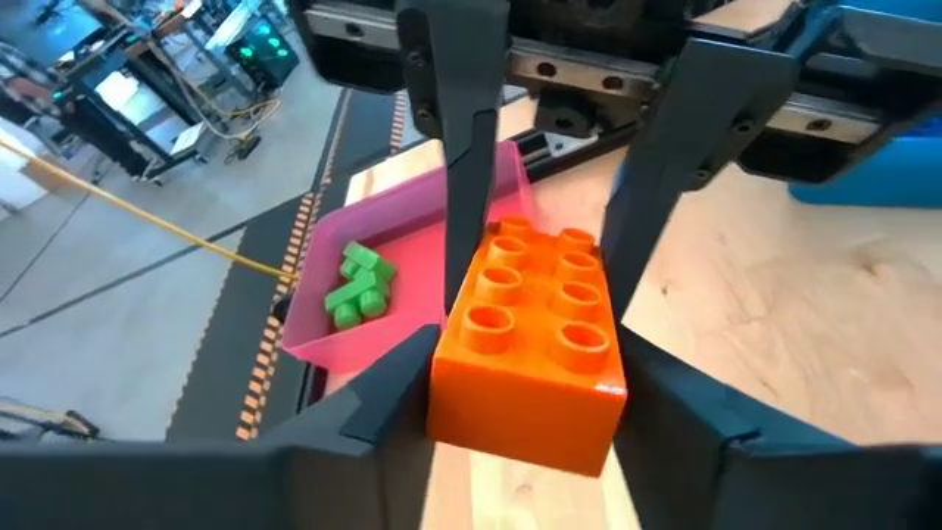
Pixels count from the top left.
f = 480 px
A grasp on the orange studded brick at (527, 399) requires a jaw opening of about 3.1 centimeters.
From the lens, the pink tray at (393, 221) is about 55.2 centimeters away.
As far as I can tell, the orange studded brick at (527, 399) is 7.8 centimeters from the camera.
